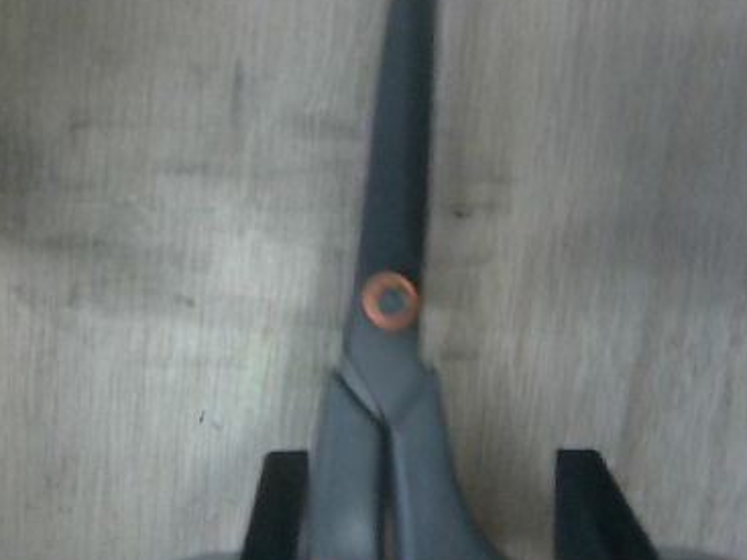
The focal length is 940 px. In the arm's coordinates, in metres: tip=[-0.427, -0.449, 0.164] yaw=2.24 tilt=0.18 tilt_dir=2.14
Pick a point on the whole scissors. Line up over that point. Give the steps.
Whole scissors: pixel (381, 410)
Where the gripper would land: (417, 482)
Offset right in the picture ~ -0.005 m
Offset up in the picture ~ 0.010 m
Picture right, in the arm's axes = (cos(yaw), sin(yaw)) = (cos(2.24), sin(2.24)) = (-0.620, 0.784)
Picture up, in the arm's axes = (-sin(yaw), cos(yaw)) = (-0.784, -0.620)
Move = offset right * picture right + offset up * picture up = -0.005 * (-0.620, 0.784) + 0.010 * (-0.784, -0.620) = (-0.005, -0.010) m
Goal = tip + move = (-0.427, -0.449) + (-0.005, -0.010) = (-0.432, -0.459) m
Length of the move = sqrt((-0.005)**2 + (-0.010)**2) = 0.011 m
Already lined up (within 0.02 m)? 0.011 < 0.02, so yes
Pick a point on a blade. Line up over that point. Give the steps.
Blade: pixel (395, 206)
Where the gripper would land: (417, 482)
Offset right in the picture ~ 0.003 m
Offset up in the picture ~ 0.045 m
Picture right, in the arm's axes = (cos(yaw), sin(yaw)) = (cos(2.24), sin(2.24)) = (-0.620, 0.784)
Picture up, in the arm's axes = (-sin(yaw), cos(yaw)) = (-0.784, -0.620)
Move = offset right * picture right + offset up * picture up = 0.003 * (-0.620, 0.784) + 0.045 * (-0.784, -0.620) = (-0.037, -0.026) m
Goal = tip + move = (-0.427, -0.449) + (-0.037, -0.026) = (-0.464, -0.475) m
Length of the move = sqrt((-0.037)**2 + (-0.026)**2) = 0.045 m
Already lined up (within 0.02 m)? 0.045 >= 0.02, so no
